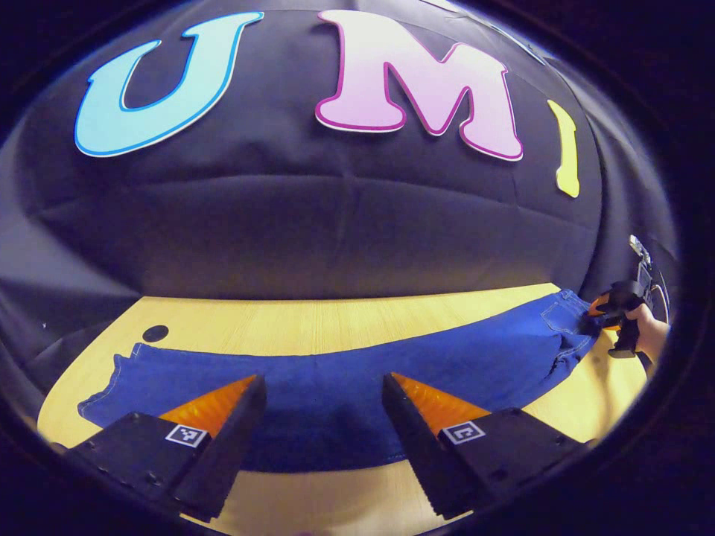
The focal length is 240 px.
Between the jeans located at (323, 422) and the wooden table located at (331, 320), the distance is 210 mm.
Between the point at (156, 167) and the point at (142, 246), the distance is 178 mm.
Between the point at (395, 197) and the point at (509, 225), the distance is 249 mm.
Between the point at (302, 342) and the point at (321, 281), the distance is 129 mm.
